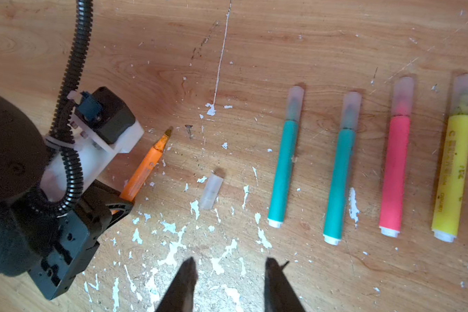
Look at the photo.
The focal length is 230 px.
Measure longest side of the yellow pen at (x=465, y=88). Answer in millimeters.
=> 134 mm
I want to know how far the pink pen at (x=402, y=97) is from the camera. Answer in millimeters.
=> 215 mm
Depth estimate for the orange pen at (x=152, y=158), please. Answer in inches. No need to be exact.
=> 11 in
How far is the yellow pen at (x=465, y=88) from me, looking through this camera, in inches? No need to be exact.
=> 8 in
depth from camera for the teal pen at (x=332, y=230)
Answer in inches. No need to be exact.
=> 8 in
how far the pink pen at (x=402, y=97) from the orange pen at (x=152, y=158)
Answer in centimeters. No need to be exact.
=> 26 cm
